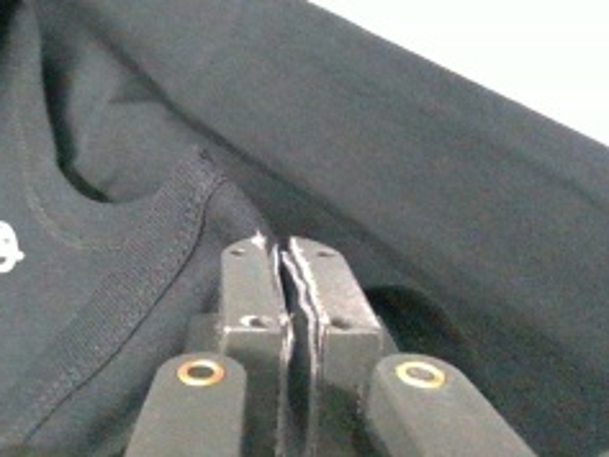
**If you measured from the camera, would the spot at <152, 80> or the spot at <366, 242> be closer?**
The spot at <366, 242>.

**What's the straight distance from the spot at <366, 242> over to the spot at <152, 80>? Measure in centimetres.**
Approx. 11 cm.

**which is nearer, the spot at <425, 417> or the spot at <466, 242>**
The spot at <425, 417>.

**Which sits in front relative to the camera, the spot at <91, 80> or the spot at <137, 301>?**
The spot at <137, 301>.

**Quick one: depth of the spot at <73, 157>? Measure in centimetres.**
Approx. 18 cm.

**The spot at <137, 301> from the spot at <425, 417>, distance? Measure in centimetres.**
Approx. 9 cm.

